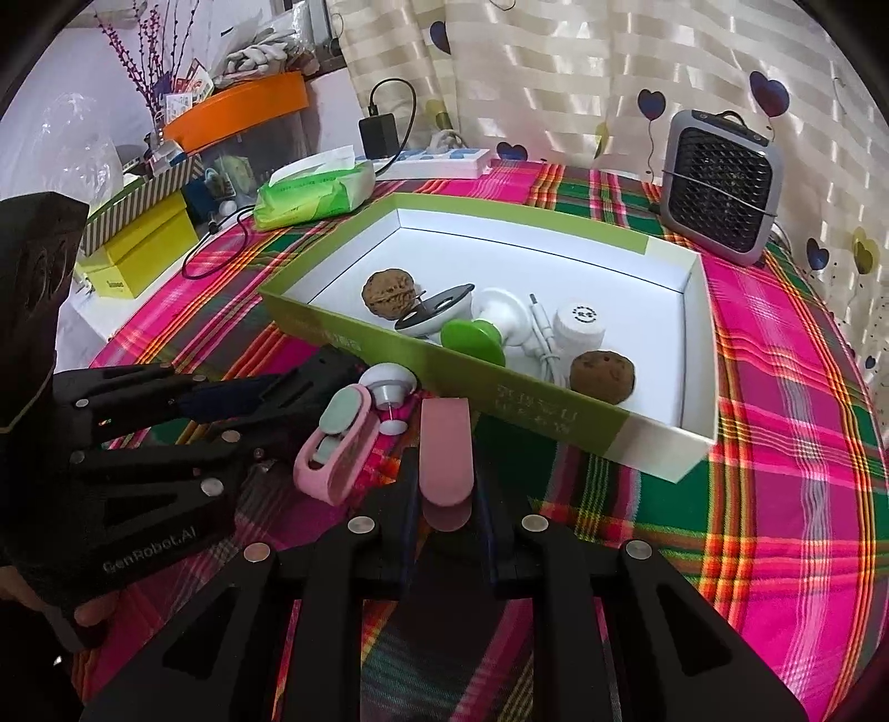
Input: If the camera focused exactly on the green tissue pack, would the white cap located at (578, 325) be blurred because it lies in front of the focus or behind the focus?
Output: in front of the focus
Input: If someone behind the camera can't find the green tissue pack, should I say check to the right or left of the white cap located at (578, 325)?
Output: left
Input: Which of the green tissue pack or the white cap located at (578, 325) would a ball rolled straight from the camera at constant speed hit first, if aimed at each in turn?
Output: the white cap
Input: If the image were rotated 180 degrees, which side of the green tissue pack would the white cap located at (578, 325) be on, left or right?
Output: left
